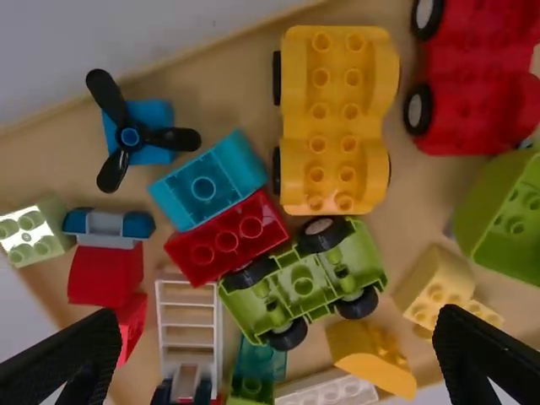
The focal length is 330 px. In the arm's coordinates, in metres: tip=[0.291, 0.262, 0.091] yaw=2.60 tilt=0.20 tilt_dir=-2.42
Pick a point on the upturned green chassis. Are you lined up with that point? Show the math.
Upturned green chassis: pixel (303, 286)
Spot straight below the gripper: (268, 225)
Error right in the image: about 0.021 m
Error up in the image: about -0.043 m
Image right, in the arm's axes = (cos(yaw), sin(yaw)) = (cos(2.60), sin(2.60)) = (-0.857, 0.516)
Image up, in the arm's axes = (-sin(yaw), cos(yaw)) = (-0.516, -0.857)
Move = error right * image right + error up * image up = 0.021 * (-0.857, 0.516) + (-0.043) * (-0.516, -0.857) = (0.004, 0.048) m
Goal = tip + move = (0.291, 0.262) + (0.004, 0.048) = (0.295, 0.310) m
Distance to move = sqrt(0.004^2 + 0.048^2) = 0.048 m
Lined up (within 0.02 m)? 0.048 >= 0.02, so no
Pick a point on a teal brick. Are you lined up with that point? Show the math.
Teal brick: pixel (207, 180)
Spot straight below the gripper: (268, 225)
Error right in the image: about -0.032 m
Error up in the image: about 0.025 m
Image right, in the arm's axes = (cos(yaw), sin(yaw)) = (cos(2.60), sin(2.60)) = (-0.857, 0.516)
Image up, in the arm's axes = (-sin(yaw), cos(yaw)) = (-0.516, -0.857)
Move = error right * image right + error up * image up = -0.032 * (-0.857, 0.516) + 0.025 * (-0.516, -0.857) = (0.015, -0.038) m
Goal = tip + move = (0.291, 0.262) + (0.015, -0.038) = (0.306, 0.224) m
Distance to move = sqrt(0.015^2 + (-0.038)^2) = 0.041 m
Lined up (within 0.02 m)? 0.041 >= 0.02, so no
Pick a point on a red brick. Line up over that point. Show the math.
Red brick: pixel (226, 239)
Spot straight below the gripper: (268, 225)
Error right in the image: about -0.023 m
Error up in the image: about -0.008 m
Image right, in the arm's axes = (cos(yaw), sin(yaw)) = (cos(2.60), sin(2.60)) = (-0.857, 0.516)
Image up, in the arm's axes = (-sin(yaw), cos(yaw)) = (-0.516, -0.857)
Move = error right * image right + error up * image up = -0.023 * (-0.857, 0.516) + (-0.008) * (-0.516, -0.857) = (0.024, -0.005) m
Goal = tip + move = (0.291, 0.262) + (0.024, -0.005) = (0.315, 0.257) m
Distance to move = sqrt(0.024^2 + (-0.005)^2) = 0.025 m
Lined up before the move (within 0.02 m)? 0.025 >= 0.02, so no
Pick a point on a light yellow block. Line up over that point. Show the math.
Light yellow block: pixel (439, 288)
Spot straight below the gripper: (268, 225)
Error right in the image: about 0.109 m
Error up in the image: about -0.049 m
Image right, in the arm's axes = (cos(yaw), sin(yaw)) = (cos(2.60), sin(2.60)) = (-0.857, 0.516)
Image up, in the arm's axes = (-sin(yaw), cos(yaw)) = (-0.516, -0.857)
Move = error right * image right + error up * image up = 0.109 * (-0.857, 0.516) + (-0.049) * (-0.516, -0.857) = (-0.068, 0.098) m
Goal = tip + move = (0.291, 0.262) + (-0.068, 0.098) = (0.223, 0.360) m
Distance to move = sqrt((-0.068)^2 + 0.098^2) = 0.119 m
Lined up before the move (within 0.02 m)? 0.119 >= 0.02, so no
